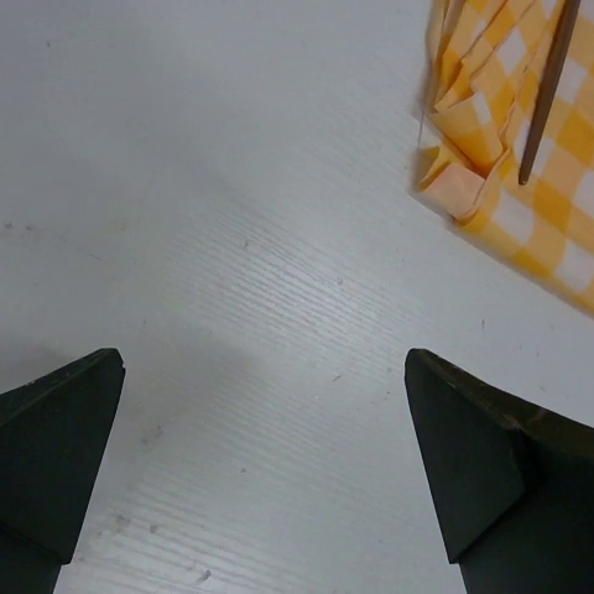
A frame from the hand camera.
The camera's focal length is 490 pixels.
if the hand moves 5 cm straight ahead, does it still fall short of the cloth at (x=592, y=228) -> Yep
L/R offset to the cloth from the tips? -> 17.8 cm to the right.
